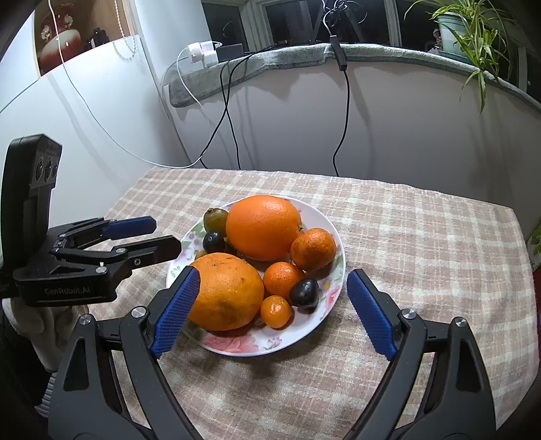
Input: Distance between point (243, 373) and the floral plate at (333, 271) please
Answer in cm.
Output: 11.9cm
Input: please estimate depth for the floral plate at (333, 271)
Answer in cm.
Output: 16.9cm
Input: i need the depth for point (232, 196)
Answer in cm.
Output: 32.0cm
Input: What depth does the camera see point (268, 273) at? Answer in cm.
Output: 17.2cm
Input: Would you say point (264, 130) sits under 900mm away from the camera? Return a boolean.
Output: true
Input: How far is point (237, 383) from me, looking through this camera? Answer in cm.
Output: 13.2cm
